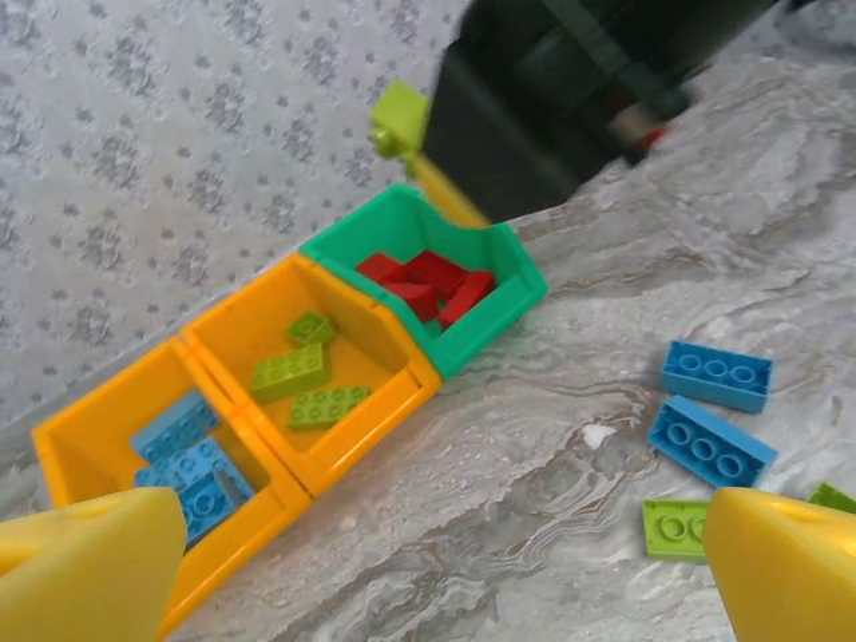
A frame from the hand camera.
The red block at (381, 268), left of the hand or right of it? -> Left.
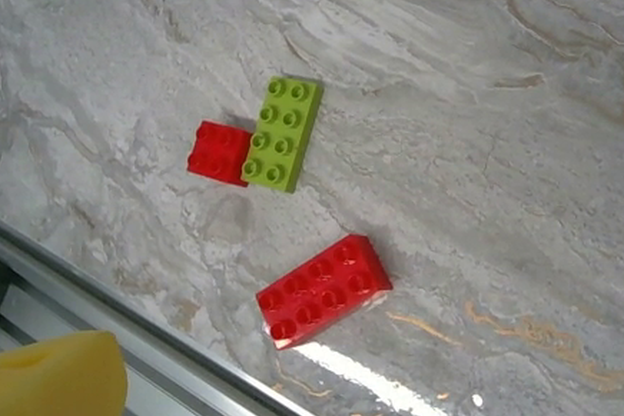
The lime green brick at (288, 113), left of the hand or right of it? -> Left.
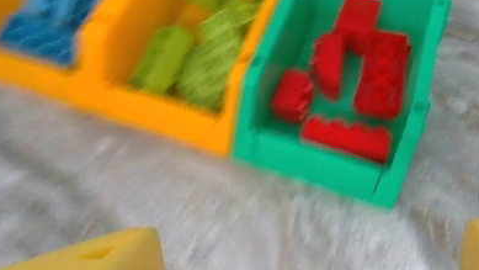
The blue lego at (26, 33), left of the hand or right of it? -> Left.
